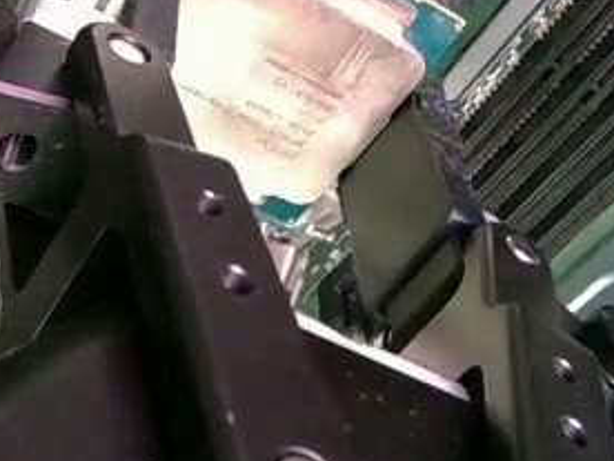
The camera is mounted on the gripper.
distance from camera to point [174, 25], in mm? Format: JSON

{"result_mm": 120}

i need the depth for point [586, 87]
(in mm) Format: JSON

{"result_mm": 177}

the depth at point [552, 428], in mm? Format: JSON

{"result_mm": 88}

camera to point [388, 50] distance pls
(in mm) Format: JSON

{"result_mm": 143}

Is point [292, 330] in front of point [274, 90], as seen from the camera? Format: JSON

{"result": true}

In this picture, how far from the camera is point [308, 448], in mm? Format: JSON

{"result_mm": 67}

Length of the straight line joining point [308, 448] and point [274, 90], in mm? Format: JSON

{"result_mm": 89}

